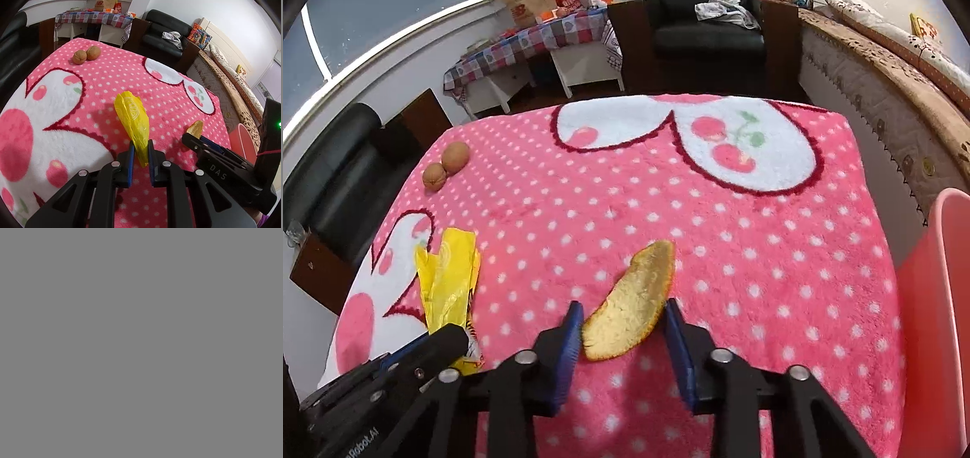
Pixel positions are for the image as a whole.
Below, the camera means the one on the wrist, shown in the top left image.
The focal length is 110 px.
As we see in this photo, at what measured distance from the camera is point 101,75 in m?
0.191

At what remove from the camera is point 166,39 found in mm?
1180

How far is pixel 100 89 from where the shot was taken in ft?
0.564

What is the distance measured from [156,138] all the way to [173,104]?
0.093 meters

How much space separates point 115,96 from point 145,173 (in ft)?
0.417

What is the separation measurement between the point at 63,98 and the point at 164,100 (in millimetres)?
185

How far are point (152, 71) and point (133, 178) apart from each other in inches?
9.36

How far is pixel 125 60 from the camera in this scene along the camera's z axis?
244 mm

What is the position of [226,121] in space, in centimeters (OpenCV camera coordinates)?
(58.9, 4.4, 56.8)

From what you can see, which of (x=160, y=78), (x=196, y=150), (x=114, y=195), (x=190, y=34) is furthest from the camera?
(x=190, y=34)

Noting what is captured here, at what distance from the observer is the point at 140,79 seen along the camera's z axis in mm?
221

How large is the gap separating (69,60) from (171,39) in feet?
4.745

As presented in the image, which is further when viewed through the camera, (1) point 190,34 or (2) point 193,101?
(1) point 190,34

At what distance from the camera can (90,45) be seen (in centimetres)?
22.9

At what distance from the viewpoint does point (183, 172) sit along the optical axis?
2.74 inches

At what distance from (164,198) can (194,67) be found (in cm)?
147.0

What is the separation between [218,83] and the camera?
72.2 cm

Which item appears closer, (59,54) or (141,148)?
(141,148)

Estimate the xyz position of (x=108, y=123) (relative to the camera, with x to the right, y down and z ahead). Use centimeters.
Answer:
(-4.4, 1.1, 14.4)

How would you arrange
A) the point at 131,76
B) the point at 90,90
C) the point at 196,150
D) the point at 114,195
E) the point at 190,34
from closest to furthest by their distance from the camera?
the point at 114,195 → the point at 196,150 → the point at 90,90 → the point at 131,76 → the point at 190,34

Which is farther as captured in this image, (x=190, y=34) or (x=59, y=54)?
(x=190, y=34)

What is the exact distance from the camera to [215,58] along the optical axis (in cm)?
106.1

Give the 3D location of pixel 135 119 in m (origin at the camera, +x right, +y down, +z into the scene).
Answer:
(-0.006, 0.005, 0.120)
